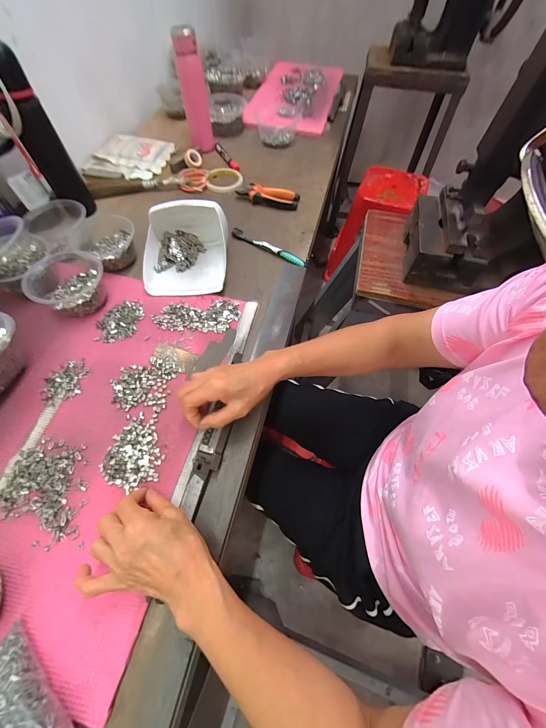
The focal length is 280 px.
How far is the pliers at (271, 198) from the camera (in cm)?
66.3
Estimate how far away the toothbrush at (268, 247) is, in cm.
57.9
